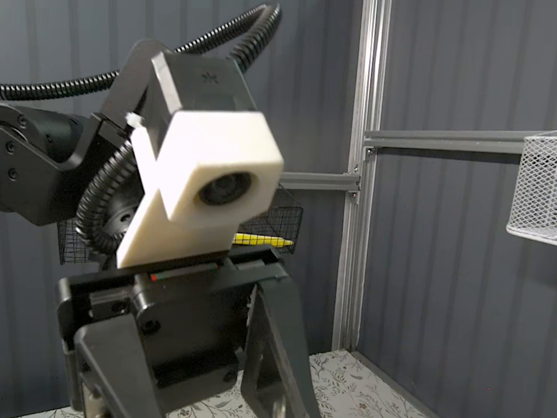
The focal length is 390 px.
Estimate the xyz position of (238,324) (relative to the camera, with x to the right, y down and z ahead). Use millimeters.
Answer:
(-20, 54, 189)

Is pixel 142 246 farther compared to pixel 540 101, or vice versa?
pixel 540 101

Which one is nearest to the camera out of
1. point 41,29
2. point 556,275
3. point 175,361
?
point 175,361

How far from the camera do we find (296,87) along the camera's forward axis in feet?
2.618

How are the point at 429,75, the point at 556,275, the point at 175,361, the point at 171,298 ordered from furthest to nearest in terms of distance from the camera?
the point at 429,75 > the point at 556,275 > the point at 175,361 > the point at 171,298

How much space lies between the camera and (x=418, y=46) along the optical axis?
0.757 meters

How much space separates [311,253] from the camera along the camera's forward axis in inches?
34.34

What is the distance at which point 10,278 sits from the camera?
25.34 inches

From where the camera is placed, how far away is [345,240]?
2.939 ft

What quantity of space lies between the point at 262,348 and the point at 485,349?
1.932 ft

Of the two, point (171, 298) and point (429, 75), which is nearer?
point (171, 298)

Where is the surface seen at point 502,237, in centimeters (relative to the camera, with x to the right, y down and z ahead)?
(35.0, 4.3, 59.9)

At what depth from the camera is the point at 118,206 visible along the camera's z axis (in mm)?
216

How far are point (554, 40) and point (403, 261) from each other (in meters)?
0.426

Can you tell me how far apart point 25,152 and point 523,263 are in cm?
62.4

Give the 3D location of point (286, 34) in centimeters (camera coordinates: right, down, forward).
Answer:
(1.6, -31.4, 77.4)

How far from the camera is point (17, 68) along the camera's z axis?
23.85 inches

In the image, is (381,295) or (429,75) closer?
(429,75)

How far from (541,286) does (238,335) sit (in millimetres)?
531

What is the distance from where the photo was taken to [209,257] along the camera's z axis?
0.183 m

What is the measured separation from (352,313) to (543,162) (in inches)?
22.47

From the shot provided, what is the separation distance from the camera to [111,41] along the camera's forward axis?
2.141 feet

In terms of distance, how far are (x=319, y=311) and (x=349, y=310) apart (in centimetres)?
7.5
